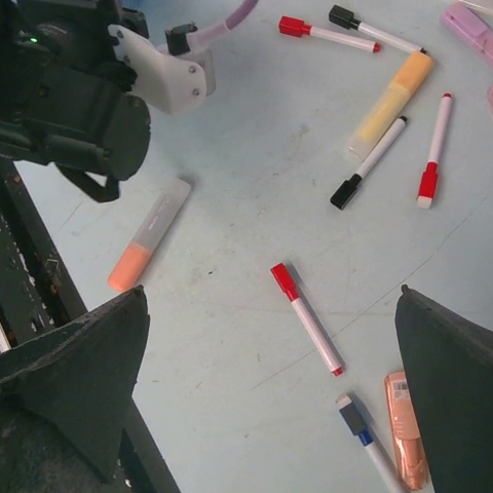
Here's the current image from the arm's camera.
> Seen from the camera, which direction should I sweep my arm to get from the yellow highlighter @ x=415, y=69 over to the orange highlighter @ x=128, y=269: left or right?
Left
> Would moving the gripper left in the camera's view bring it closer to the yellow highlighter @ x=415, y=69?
No
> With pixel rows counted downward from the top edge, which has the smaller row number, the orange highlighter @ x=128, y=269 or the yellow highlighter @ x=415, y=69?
The yellow highlighter
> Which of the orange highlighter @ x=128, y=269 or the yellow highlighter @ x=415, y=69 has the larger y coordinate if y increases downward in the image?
The orange highlighter
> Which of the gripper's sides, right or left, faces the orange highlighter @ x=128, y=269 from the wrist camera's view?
Left
